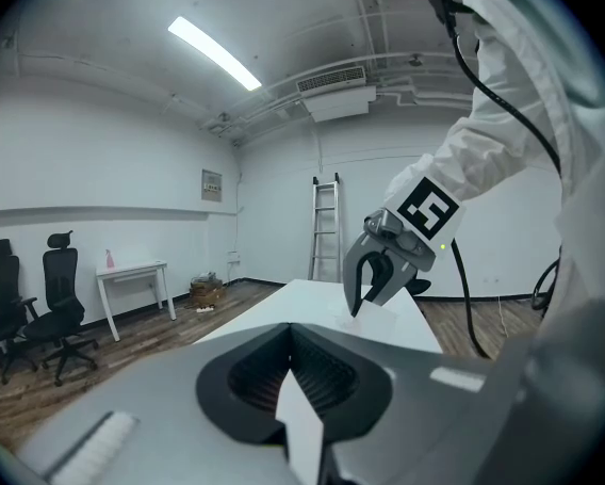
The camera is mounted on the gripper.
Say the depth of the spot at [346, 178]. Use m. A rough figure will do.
2.2m
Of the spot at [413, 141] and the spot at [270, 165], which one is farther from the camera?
the spot at [270, 165]
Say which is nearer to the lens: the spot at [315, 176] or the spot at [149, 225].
the spot at [149, 225]
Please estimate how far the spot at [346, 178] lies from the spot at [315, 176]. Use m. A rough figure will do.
0.5m
